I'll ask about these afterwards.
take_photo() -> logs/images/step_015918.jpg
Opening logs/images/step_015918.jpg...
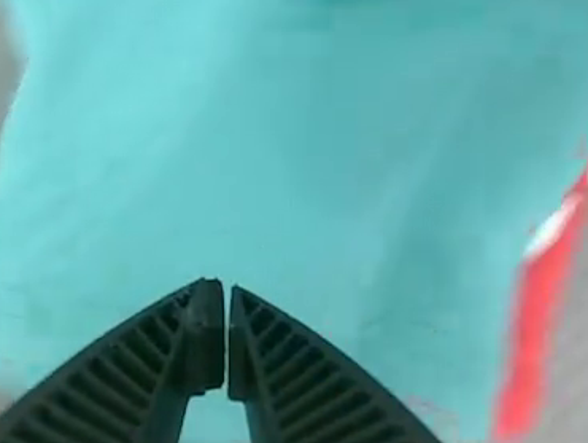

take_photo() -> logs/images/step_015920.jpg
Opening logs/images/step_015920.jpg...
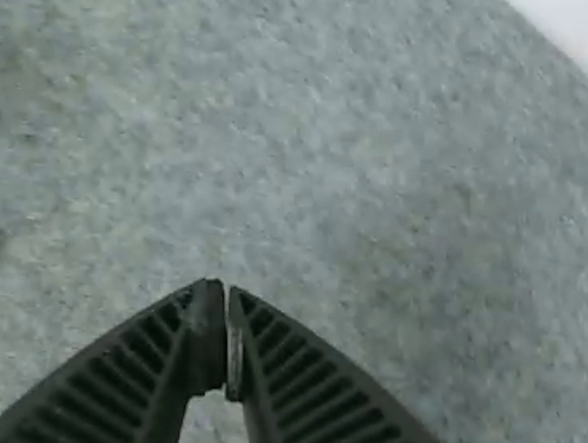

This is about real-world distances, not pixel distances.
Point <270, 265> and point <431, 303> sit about 7.3 cm from each other.
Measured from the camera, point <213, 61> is 29.4 cm away.
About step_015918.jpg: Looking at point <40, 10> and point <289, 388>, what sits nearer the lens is point <289, 388>.
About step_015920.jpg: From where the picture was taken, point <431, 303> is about 31.1 cm away.
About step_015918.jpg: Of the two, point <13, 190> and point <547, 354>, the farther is point <547, 354>.
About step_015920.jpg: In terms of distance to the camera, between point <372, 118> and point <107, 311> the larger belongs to point <372, 118>.
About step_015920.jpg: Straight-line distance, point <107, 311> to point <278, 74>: 12.0 cm.
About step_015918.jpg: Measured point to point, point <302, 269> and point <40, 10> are 10.8 cm apart.
